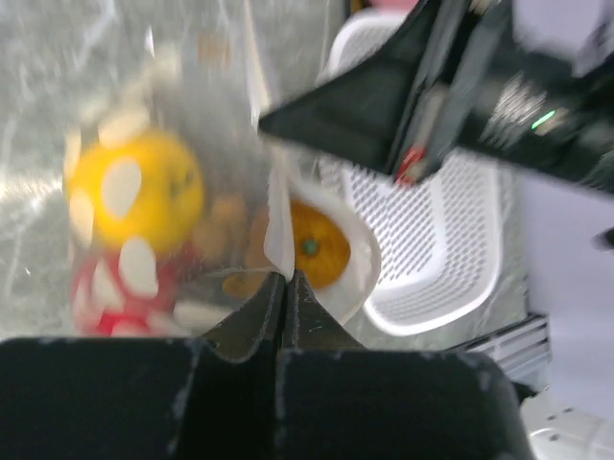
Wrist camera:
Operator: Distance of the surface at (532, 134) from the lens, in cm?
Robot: 18.1 cm.
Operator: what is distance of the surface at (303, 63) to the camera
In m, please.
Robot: 0.454 m.
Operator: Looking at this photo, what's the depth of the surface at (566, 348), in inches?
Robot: 27.1 in.
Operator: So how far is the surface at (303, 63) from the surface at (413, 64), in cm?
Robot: 30.0 cm.
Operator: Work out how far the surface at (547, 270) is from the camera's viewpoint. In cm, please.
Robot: 69.7 cm.
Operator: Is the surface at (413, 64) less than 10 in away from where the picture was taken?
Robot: Yep.
